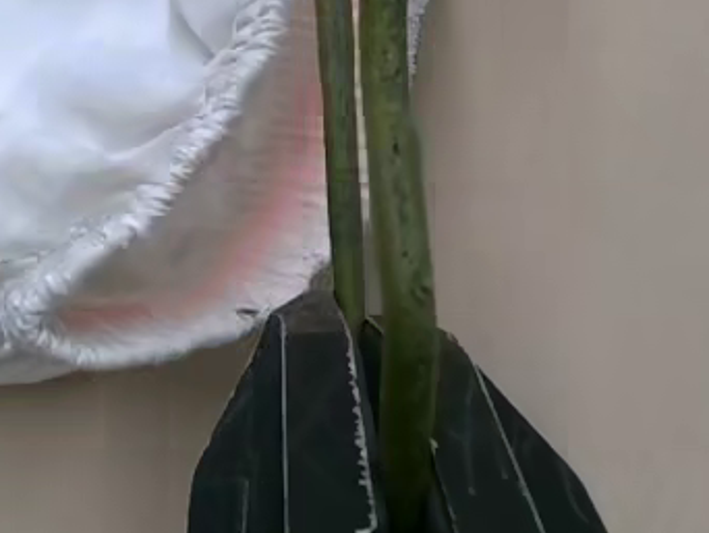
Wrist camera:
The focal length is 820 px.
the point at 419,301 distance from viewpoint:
0.066 meters
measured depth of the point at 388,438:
0.066 meters
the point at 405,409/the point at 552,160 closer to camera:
the point at 405,409
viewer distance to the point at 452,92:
0.172 meters
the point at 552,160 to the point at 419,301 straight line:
0.114 meters
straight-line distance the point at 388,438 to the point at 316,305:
0.020 meters
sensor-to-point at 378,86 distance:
0.066 meters
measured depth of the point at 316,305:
0.082 meters
